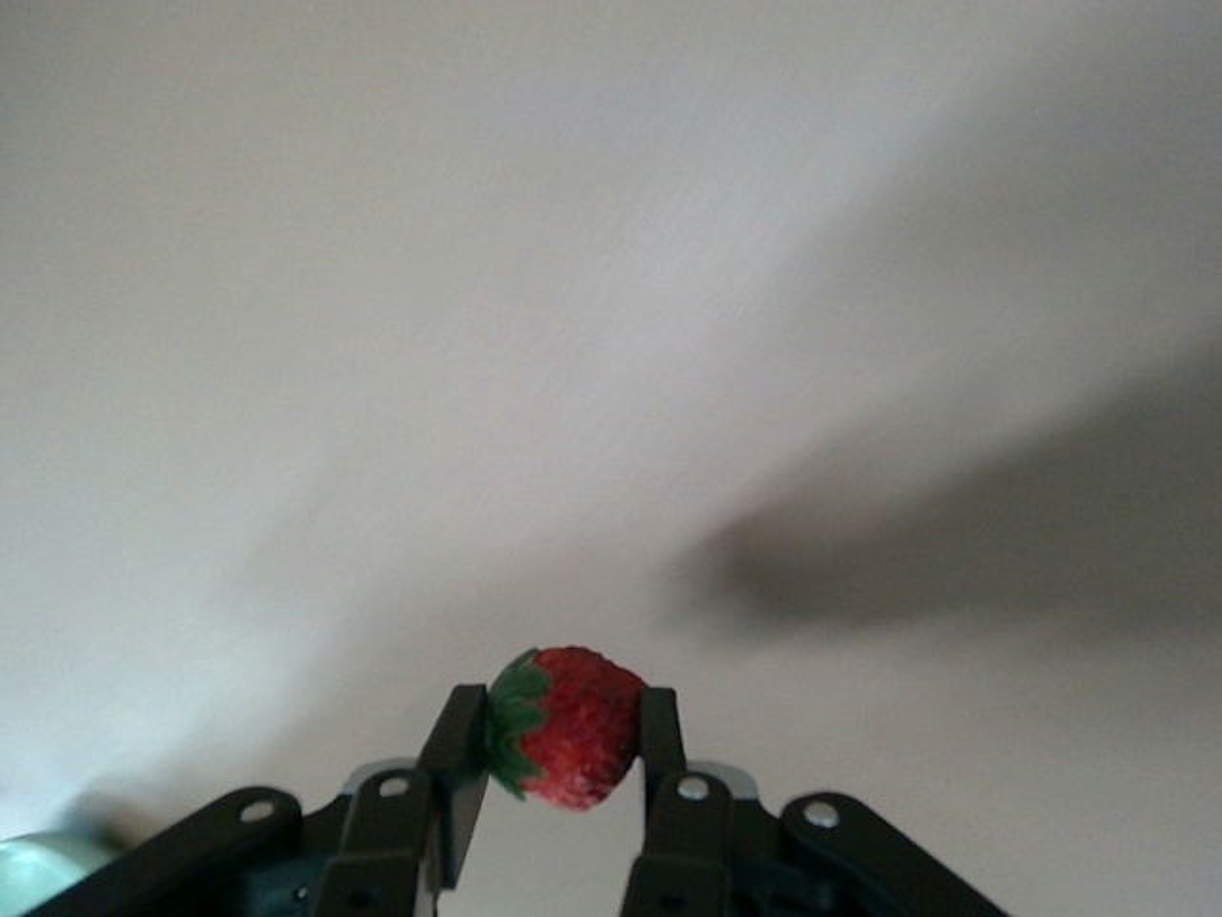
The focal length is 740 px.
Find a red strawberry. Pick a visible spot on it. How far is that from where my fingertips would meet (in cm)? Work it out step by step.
Where the fingertips would meet: at (567, 730), depth ≈ 16.4 cm
Red strawberry: at (562, 736), depth ≈ 14.3 cm
Ahead = object depth − fingertip depth = 14.3 − 16.4 = -2.1 cm
Right of the fingertips ≈ 0.0 cm
Down from the fingertips ≈ -0.6 cm
Total distance = √(ahead² + right² + down²) = √((-2.1)² + 0.0² + (-0.6)²) = 2.2 cm
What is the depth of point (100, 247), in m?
0.264
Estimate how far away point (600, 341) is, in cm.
19.8
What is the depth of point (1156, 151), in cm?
14.0
